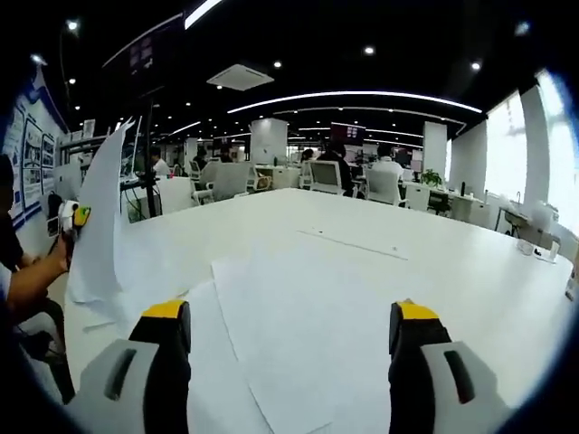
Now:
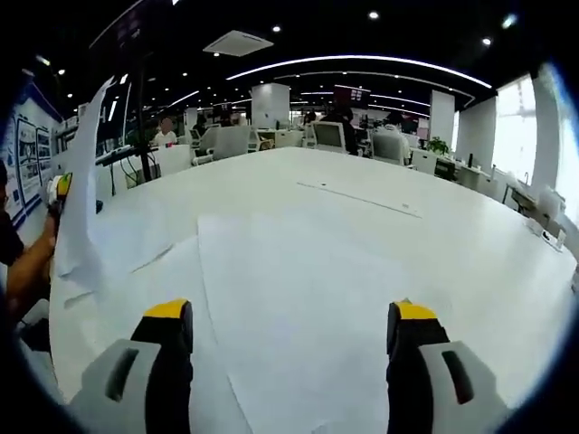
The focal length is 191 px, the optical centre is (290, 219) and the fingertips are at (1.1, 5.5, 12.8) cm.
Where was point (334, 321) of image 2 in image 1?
[335, 347]
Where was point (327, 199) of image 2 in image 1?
[325, 246]
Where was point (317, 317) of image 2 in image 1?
[320, 345]
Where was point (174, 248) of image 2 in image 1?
[191, 289]
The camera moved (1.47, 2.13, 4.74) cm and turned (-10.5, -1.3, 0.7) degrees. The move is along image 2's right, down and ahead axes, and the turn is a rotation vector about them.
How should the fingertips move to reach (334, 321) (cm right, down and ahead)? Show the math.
Same point in image 1: (335, 347)
Lens distortion: too large to triangulate
Depth ≈ 14.0 cm
Right of the camera ≈ 3.7 cm
Down from the camera ≈ 8.5 cm
Offset = (right, down, depth) - fingertips = (3.7, 8.5, 14.0) - (1.1, 5.5, 12.8) = (2.6, 3.0, 1.2) cm
Is that point where the fingertips would close? no
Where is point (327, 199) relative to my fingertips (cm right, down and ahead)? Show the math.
Same point in image 1: (325, 246)
Lens distortion: too large to triangulate
Depth ≈ 37.2 cm
Right of the camera ≈ 7.5 cm
Down from the camera ≈ -4.0 cm
Offset = (right, down, depth) - fingertips = (7.5, -4.0, 37.2) - (1.1, 5.5, 12.8) = (6.4, -9.5, 24.4) cm
Is that point where the fingertips would close? no
